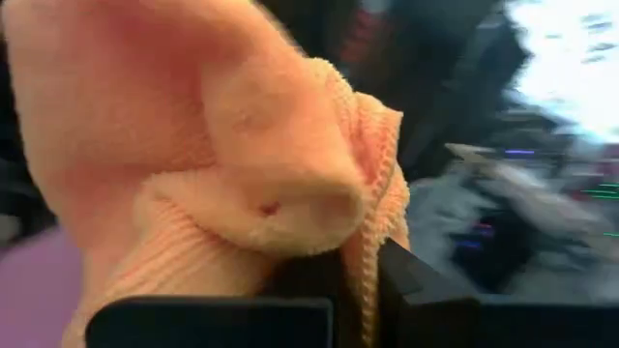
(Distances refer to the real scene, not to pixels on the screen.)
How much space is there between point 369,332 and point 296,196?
0.118 ft

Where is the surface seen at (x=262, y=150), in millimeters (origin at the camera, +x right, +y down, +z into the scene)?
(-11, -6, 69)

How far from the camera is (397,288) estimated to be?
6.0cm

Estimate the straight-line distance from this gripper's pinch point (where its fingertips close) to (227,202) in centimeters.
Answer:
5.1

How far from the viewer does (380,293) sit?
6.8 centimetres

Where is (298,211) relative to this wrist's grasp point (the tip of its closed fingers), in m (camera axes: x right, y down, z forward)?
(-0.013, -0.011, -0.039)

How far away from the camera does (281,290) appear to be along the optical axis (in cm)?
6.1

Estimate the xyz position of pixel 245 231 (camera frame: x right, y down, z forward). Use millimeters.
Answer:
(-14, 12, 67)

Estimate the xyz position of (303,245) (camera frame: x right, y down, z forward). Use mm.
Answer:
(-2, 15, 70)

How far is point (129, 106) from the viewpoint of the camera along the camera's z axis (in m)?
0.07

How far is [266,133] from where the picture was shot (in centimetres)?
6.9

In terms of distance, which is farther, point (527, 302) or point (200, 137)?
point (200, 137)

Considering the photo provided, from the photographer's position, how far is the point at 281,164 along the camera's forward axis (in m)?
0.07

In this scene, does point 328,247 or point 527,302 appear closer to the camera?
point 527,302

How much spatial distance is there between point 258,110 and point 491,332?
57 mm

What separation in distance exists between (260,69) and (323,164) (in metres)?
0.03

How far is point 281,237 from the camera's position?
68 millimetres

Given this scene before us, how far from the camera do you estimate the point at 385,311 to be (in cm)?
6.6

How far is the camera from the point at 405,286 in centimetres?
6.1

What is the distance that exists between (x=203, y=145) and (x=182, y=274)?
0.098ft

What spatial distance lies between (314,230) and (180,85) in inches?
1.84

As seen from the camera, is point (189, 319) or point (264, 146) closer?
point (189, 319)
